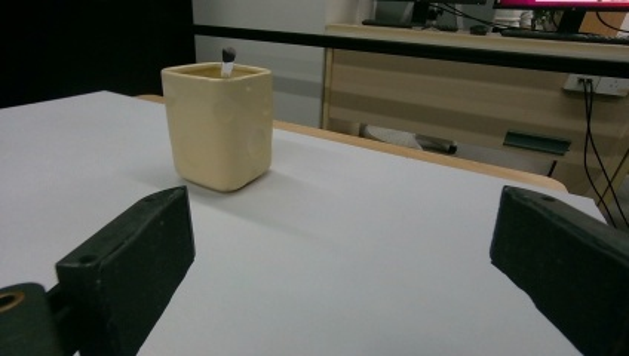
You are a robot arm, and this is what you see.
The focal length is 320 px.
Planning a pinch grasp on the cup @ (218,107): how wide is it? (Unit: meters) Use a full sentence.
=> The span of the cup @ (218,107) from edge to edge is 0.097m.
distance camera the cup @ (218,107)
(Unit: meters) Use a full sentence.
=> The depth of the cup @ (218,107) is 0.269m.
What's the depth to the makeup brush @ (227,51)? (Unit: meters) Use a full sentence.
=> From the lens, the makeup brush @ (227,51) is about 0.247m away.
